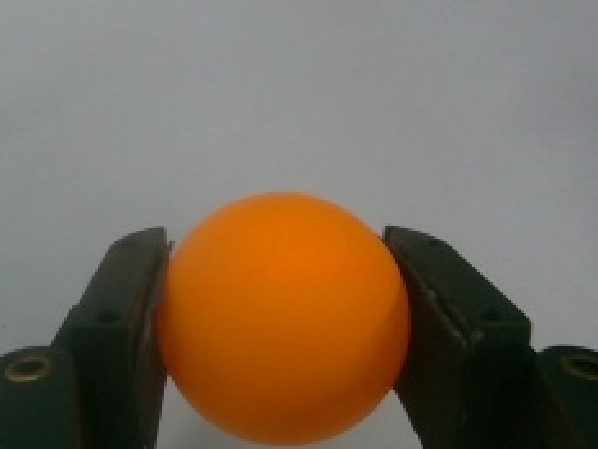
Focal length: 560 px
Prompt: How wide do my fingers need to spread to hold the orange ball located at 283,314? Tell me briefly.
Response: The width of the orange ball located at 283,314 is 0.034 meters.

